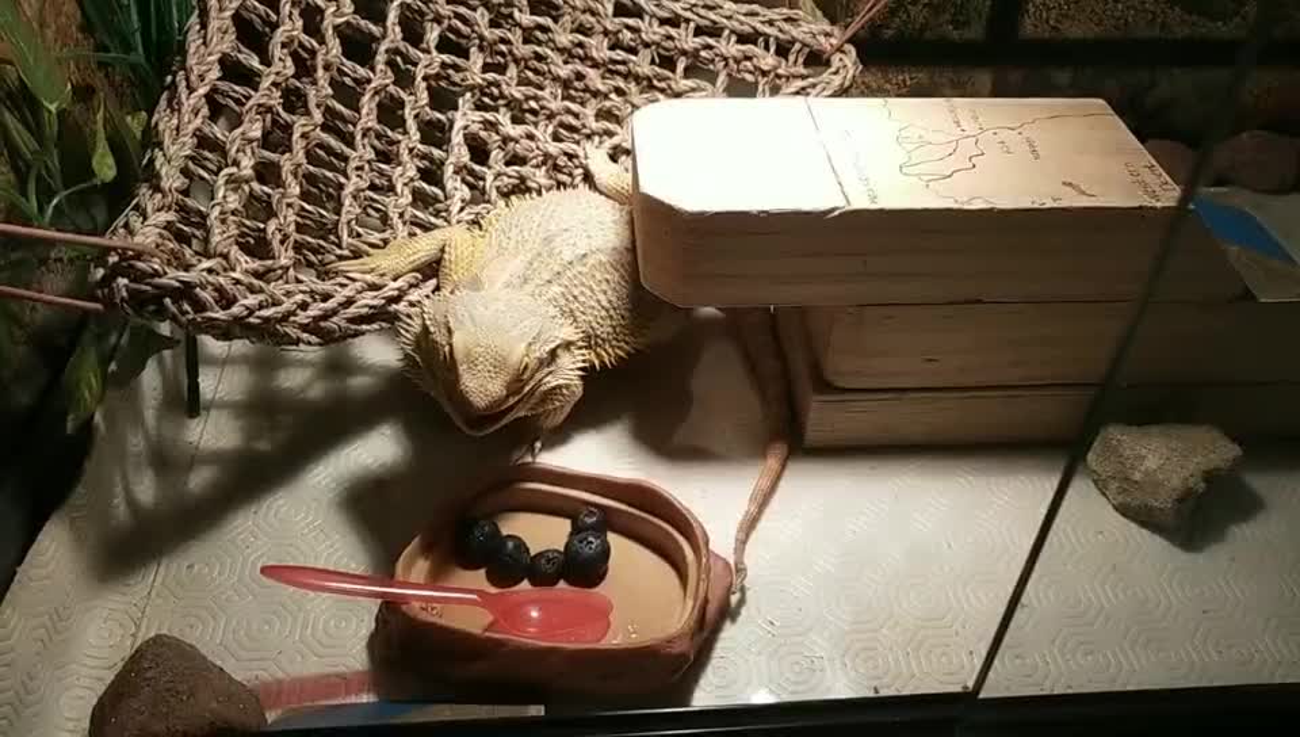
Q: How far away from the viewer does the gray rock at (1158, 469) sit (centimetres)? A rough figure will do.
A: 67 cm
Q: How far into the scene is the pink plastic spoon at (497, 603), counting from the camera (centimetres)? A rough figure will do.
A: 70 cm
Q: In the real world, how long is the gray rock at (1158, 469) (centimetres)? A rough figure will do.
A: 6 cm
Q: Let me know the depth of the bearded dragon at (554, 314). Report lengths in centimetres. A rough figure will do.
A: 77 cm
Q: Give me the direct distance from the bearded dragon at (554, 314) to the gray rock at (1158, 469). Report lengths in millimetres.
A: 265 mm
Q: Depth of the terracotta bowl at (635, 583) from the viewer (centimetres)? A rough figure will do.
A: 73 cm
